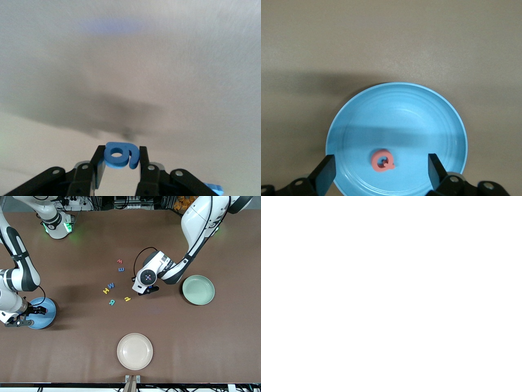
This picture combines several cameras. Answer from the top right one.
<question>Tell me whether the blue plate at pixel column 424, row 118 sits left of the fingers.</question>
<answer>No.</answer>
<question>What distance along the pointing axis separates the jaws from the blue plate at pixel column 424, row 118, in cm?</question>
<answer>About 7.2cm, forward only.</answer>
